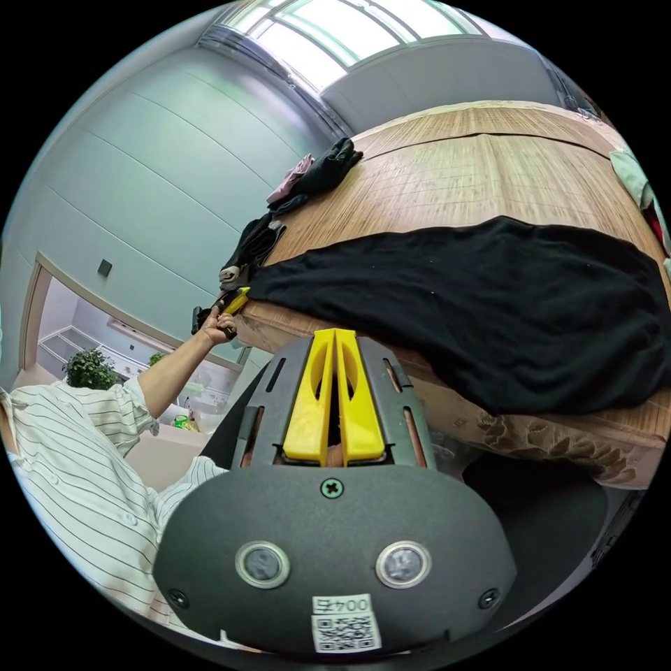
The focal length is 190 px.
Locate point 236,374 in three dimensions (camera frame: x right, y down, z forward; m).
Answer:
(-1.105, 0.377, 1.987)

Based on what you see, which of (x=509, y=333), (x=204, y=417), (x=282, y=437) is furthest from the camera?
(x=204, y=417)

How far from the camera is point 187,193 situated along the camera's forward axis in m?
1.11

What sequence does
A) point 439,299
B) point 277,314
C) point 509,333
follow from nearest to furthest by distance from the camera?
1. point 509,333
2. point 439,299
3. point 277,314

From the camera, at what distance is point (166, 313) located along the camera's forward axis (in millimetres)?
1315

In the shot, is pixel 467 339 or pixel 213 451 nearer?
pixel 467 339

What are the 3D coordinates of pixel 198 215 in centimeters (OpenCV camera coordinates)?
(-121.7, -111.1, 125.9)

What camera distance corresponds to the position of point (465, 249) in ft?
0.79

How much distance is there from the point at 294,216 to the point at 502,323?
994mm

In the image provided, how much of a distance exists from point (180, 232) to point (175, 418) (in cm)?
252.8

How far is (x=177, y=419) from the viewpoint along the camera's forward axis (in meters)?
2.16

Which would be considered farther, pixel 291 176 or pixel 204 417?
pixel 204 417

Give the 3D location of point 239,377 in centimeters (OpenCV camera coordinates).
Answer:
(-104.6, 39.7, 194.1)

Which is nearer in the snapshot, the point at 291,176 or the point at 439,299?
the point at 439,299

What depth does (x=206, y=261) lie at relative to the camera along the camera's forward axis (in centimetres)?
144.3

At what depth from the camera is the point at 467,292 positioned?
21.5cm

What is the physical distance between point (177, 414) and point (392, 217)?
11.497 feet

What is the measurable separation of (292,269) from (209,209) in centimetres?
160.4

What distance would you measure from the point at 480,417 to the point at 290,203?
1.18m

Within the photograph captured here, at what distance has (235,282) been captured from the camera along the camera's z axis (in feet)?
2.61

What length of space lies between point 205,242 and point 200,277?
32.8cm

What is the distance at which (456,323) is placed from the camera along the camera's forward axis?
0.21 metres

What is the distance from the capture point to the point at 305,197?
0.85 meters
